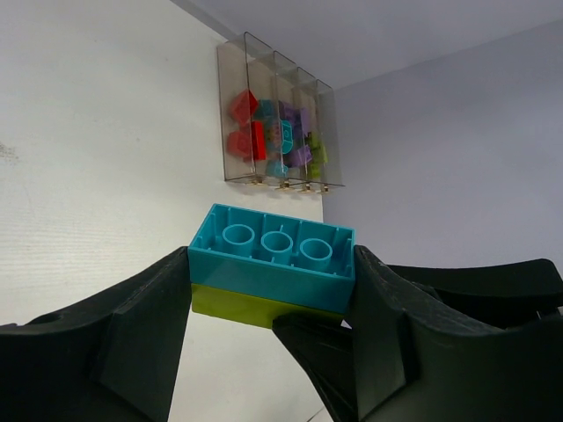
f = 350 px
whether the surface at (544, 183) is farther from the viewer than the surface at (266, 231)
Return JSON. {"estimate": true}
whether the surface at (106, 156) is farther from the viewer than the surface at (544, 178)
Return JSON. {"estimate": false}
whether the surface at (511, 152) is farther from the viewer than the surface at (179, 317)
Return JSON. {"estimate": true}
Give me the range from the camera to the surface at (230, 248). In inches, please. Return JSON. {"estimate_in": 5.3}
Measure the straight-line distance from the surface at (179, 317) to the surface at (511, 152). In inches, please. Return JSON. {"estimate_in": 28.7}
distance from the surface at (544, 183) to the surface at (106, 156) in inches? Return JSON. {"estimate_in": 28.2}
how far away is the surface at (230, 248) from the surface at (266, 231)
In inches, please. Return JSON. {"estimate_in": 0.8}
